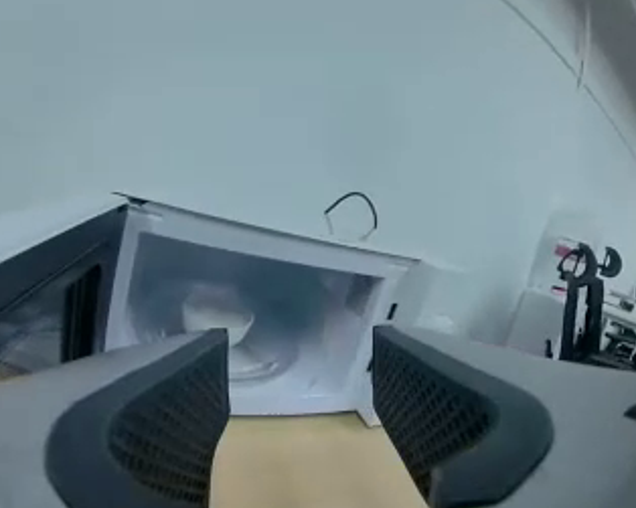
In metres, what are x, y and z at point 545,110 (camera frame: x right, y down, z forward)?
(1.172, -0.659, 1.239)

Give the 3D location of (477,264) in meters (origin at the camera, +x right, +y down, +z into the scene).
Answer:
(0.689, 0.064, 1.283)

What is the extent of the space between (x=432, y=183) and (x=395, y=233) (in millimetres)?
230

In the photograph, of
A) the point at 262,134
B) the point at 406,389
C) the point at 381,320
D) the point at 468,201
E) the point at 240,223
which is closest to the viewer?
the point at 406,389

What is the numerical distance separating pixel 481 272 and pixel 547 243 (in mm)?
561

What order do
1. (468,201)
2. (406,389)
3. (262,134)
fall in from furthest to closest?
(468,201)
(262,134)
(406,389)

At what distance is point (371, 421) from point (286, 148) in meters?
0.666

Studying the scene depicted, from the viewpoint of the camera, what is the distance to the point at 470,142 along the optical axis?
107.4cm

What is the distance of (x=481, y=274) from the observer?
1.316 meters

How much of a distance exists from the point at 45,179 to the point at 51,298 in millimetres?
705

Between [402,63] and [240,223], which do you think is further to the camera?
[402,63]

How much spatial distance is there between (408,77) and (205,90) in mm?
656

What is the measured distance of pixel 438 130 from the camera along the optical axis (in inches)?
39.14

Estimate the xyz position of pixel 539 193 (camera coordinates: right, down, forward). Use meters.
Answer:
(1.135, -0.257, 1.369)

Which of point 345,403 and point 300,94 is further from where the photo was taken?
point 300,94

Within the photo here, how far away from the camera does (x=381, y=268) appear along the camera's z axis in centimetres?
35.0

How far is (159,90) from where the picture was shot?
1.998ft

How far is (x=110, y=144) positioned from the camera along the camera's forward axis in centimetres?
60.9

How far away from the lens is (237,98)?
695mm

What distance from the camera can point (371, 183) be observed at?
0.948 metres

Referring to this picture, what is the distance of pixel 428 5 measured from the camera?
82.2 cm

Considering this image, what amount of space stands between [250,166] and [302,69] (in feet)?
1.027

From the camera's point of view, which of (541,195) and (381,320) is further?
(541,195)
